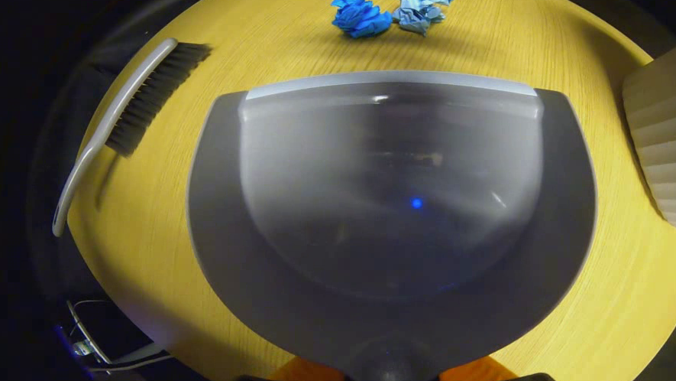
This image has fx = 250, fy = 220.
From where the picture was taken, the dustpan at x=393, y=193 is about 5 inches away.
Of the spot at x=272, y=160 and the spot at x=428, y=183, the camera is farther from the spot at x=272, y=160.
From where the picture was taken, the spot at x=231, y=135 is about 6 inches away.
The spot at x=482, y=112 is at a depth of 5 inches.
In camera coordinates, the spot at x=380, y=299 has a depth of 5 inches.
